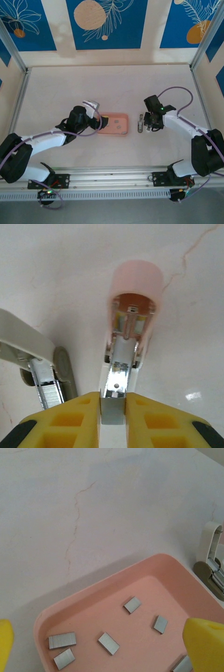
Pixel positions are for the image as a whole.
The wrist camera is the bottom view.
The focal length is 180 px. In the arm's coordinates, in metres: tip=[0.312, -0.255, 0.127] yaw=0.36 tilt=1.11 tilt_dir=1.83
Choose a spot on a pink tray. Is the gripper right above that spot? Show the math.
Pink tray: at (85, 602)
Going straight down, the gripper lands at: (77, 661)
Gap right in the picture ~ 0.005 m
Gap up in the picture ~ 0.055 m
Picture right, in the arm's axes = (cos(yaw), sin(yaw)) = (cos(0.36), sin(0.36)) = (0.936, 0.352)
Picture up, in the arm's axes = (-sin(yaw), cos(yaw)) = (-0.352, 0.936)
Move = gap right * picture right + gap up * picture up = 0.005 * (0.936, 0.352) + 0.055 * (-0.352, 0.936) = (-0.015, 0.053) m
New position = tip + move = (0.312, -0.255) + (-0.015, 0.053) = (0.297, -0.202) m
Distance to move = sqrt((-0.015)**2 + 0.053**2) = 0.055 m
Lined up (within 0.02 m)? 0.055 >= 0.02, so no
